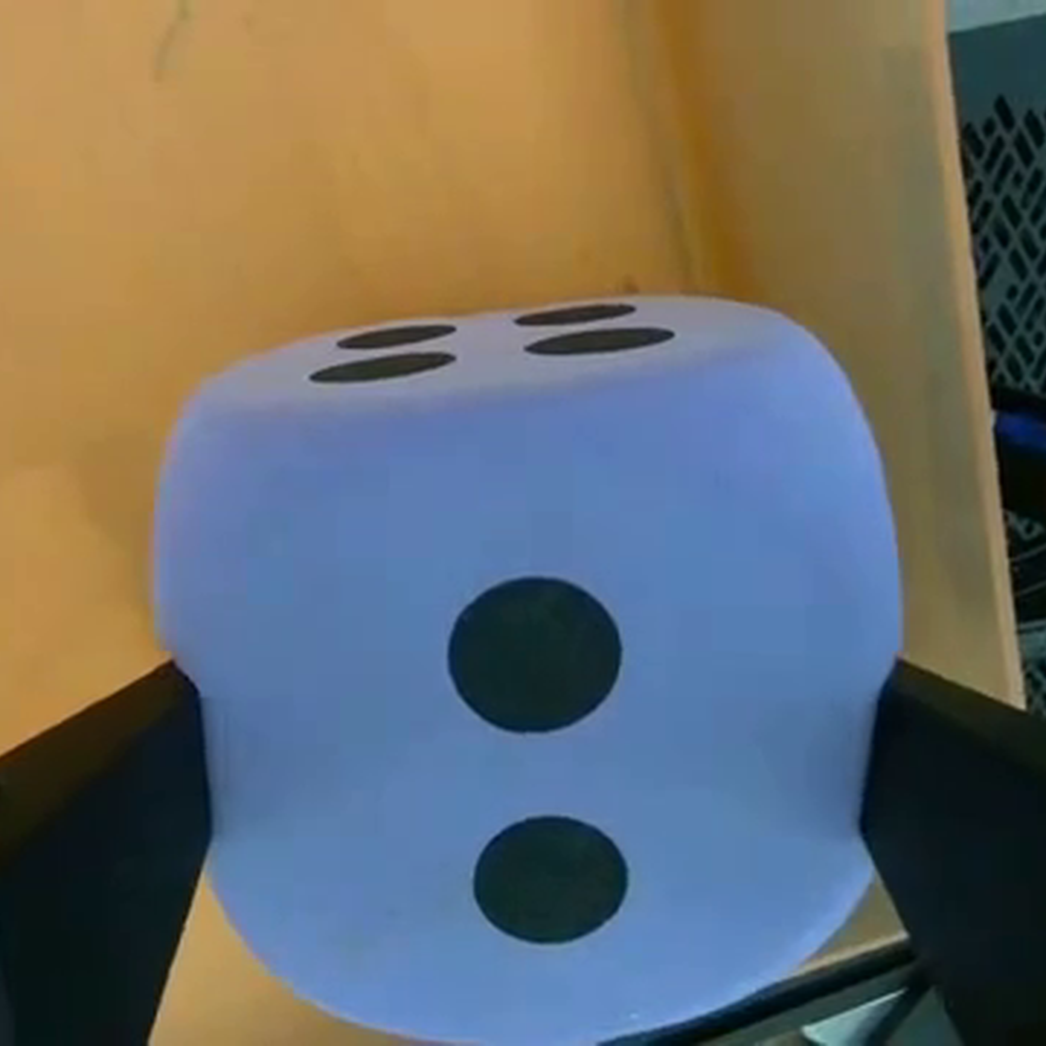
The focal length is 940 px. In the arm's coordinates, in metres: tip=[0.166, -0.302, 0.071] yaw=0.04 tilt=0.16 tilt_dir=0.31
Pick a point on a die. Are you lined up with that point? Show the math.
Die: pixel (533, 599)
Spot straight below the gripper: (528, 689)
Offset right in the picture ≈ -0.004 m
Offset up in the picture ≈ 0.019 m
Picture right, in the arm's axes = (cos(yaw), sin(yaw)) = (cos(0.04), sin(0.04)) = (0.999, 0.040)
Picture up, in the arm's axes = (-sin(yaw), cos(yaw)) = (-0.040, 0.999)
Move = offset right * picture right + offset up * picture up = -0.004 * (0.999, 0.040) + 0.019 * (-0.040, 0.999) = (-0.005, 0.019) m
Target = tip + move = (0.166, -0.302) + (-0.005, 0.019) = (0.161, -0.283) m
Distance to move = sqrt((-0.005)^2 + 0.019^2) = 0.01965 m
Lined up (within 0.02 m)? 0.01965 < 0.02, so yes
